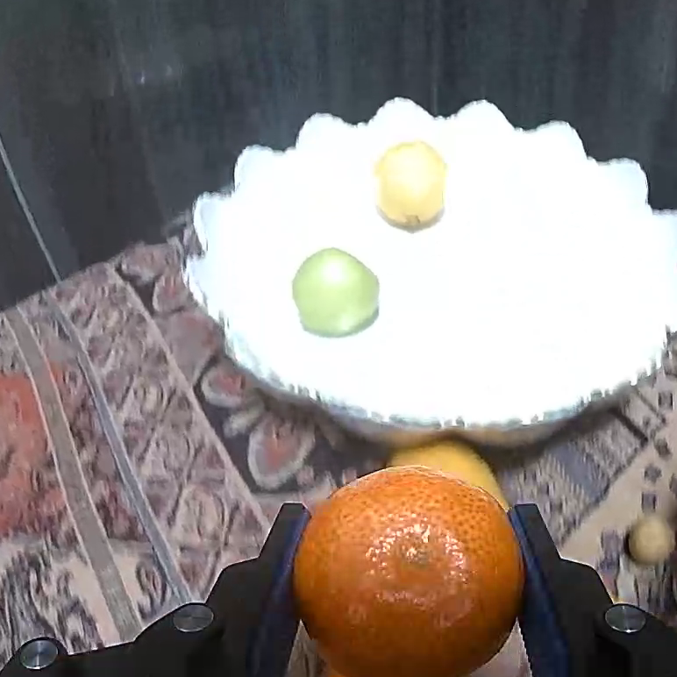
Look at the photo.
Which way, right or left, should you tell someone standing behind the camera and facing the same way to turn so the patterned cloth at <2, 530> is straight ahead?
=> left
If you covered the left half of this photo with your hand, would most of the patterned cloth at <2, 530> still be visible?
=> no
